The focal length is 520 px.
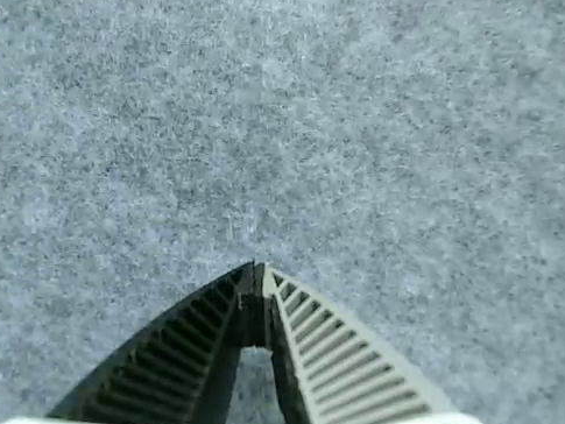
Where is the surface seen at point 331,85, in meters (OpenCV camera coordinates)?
(0.014, -0.035, 0.144)

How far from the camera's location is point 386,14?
146mm

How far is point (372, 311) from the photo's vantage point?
0.135 meters

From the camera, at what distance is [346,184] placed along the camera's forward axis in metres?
0.140

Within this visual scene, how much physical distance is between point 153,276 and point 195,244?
0.047 feet

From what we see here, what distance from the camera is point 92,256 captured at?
0.475 feet

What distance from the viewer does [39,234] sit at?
148 mm

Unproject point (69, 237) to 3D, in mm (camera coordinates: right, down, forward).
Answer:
(-59, 7, 146)

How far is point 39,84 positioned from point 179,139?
4.7 centimetres

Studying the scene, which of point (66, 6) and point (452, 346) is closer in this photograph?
point (452, 346)

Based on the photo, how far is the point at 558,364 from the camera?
0.128 m

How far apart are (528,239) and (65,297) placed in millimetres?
122

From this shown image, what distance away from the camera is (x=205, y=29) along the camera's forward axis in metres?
0.151

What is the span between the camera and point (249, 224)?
14.2 cm

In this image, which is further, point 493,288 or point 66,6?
point 66,6

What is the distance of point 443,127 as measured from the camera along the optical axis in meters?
0.140

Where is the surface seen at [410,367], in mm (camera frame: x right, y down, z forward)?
(22, 27, 91)

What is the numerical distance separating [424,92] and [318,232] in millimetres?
47

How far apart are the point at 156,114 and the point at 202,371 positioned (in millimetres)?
81

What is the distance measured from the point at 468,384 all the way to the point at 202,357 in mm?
70
